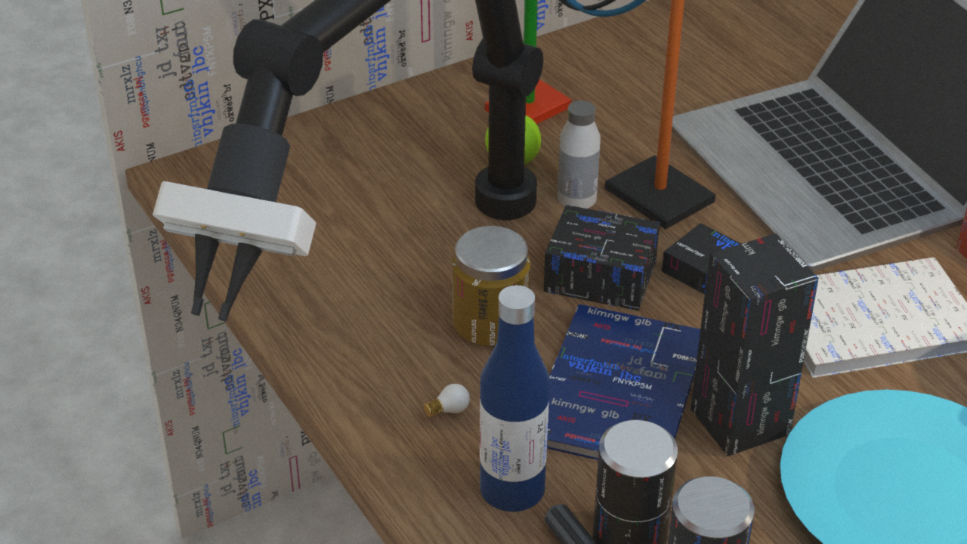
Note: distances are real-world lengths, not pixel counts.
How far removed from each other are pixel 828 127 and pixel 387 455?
722mm

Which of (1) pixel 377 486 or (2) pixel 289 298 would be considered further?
(2) pixel 289 298

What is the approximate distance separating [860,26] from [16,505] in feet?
4.414

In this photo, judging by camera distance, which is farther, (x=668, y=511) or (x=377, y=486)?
(x=377, y=486)

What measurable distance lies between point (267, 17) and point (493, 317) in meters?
0.491

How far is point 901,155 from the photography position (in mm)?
1839

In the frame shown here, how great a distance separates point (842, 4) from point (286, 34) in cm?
103.5

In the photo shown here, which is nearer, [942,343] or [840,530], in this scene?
[840,530]

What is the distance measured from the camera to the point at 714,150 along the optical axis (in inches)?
72.98

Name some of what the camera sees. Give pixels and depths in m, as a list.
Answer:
- can (634, 484): 1.323 m
- bottle (579, 156): 1.739 m

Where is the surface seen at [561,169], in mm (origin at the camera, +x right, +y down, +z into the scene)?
(87, -113, 1765)

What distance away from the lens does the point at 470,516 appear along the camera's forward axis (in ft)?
4.721

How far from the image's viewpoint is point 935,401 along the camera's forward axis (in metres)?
1.530

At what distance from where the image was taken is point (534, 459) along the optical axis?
1.408 m

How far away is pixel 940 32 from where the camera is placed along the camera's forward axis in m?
1.823

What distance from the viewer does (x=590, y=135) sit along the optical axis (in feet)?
5.677

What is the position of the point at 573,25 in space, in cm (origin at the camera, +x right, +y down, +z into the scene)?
(11.7, -32.3, 208.9)

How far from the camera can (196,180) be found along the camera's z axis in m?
1.826
